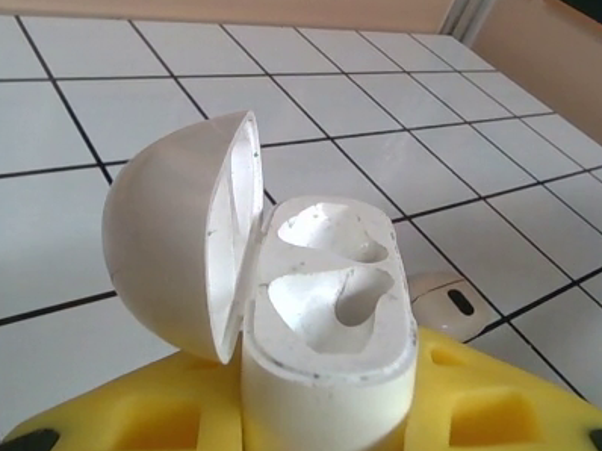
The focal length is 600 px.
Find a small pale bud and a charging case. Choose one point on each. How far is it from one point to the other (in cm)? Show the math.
Small pale bud: at (446, 303), depth ≈ 35.0 cm
Charging case: at (330, 311), depth ≈ 7.7 cm
Offset in the image plane ≈ 10.7 cm
Depth offset = 35.0 − 7.7 = 27.3 cm
Distance = √(offset in the image plane² + depth offset²) = √(10.7² + 27.3²) = 29.3 cm
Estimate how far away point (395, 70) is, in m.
0.688
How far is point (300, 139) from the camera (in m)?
0.491
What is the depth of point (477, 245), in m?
0.453
